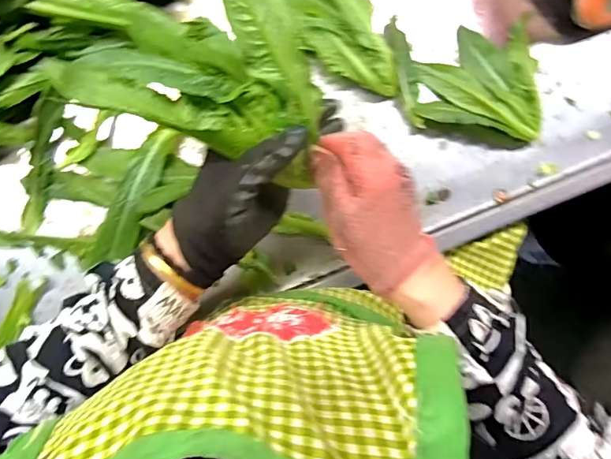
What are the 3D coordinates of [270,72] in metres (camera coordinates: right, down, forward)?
(-0.026, -0.114, 0.307)

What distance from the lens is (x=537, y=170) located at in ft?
1.708

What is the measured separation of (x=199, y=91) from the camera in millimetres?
286

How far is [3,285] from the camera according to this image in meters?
0.460

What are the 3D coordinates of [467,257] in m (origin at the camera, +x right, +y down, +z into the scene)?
(0.190, 0.030, 0.535)

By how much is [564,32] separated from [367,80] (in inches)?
9.97

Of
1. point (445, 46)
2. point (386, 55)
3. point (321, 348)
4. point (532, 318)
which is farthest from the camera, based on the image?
point (532, 318)

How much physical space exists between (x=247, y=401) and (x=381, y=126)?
37.0cm

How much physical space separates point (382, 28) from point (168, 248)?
0.364 meters

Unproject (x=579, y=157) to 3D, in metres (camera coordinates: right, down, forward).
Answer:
(0.318, -0.086, 0.525)

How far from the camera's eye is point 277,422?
0.216 meters

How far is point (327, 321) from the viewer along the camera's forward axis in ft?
1.132

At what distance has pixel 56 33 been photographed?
1.321ft

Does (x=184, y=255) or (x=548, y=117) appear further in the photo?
(x=548, y=117)

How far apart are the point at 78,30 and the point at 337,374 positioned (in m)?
0.402

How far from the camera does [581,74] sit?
52.7 centimetres

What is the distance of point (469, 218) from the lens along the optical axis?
1.686 ft

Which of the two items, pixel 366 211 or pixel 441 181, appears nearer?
pixel 366 211

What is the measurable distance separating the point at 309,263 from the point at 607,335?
1.130 meters

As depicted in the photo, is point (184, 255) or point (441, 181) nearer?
point (184, 255)

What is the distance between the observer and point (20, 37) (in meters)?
0.389

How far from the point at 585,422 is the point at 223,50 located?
13.95 inches

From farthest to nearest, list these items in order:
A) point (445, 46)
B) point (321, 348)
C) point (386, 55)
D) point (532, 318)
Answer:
point (532, 318) → point (445, 46) → point (386, 55) → point (321, 348)
